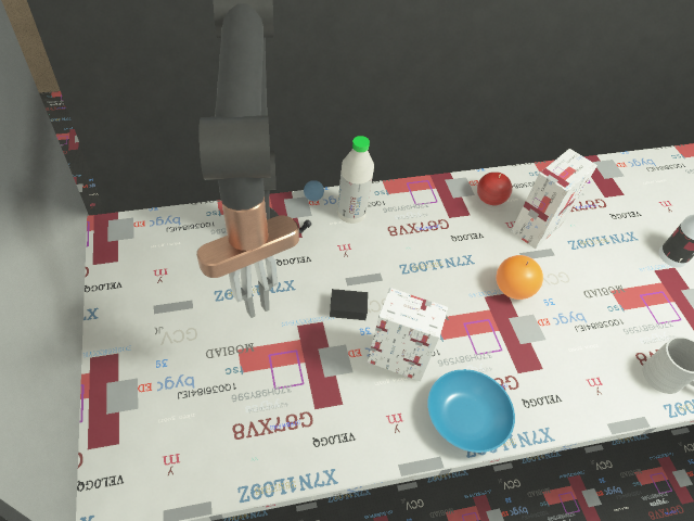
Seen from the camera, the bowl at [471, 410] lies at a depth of 38.4 inches.
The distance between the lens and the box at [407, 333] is 35.5 inches.
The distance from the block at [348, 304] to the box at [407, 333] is 7.0 inches.
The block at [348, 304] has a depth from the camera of 41.4 inches.
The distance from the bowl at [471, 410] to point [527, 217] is 16.2 inches.
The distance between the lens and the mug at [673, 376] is 39.0 inches.
